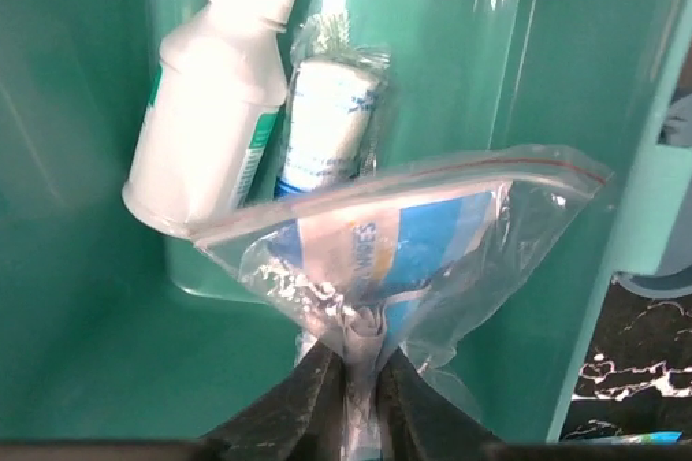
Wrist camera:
How big is the sideways gap from the hand to the white-capped bottle located at x=219, y=90, and which way? Measure in mm.
Answer:
48 millimetres to the left
From the fingertips, how far forward (along the gripper axis) is the white-capped bottle located at x=219, y=90? Measure in mm.
Answer:
80 millimetres
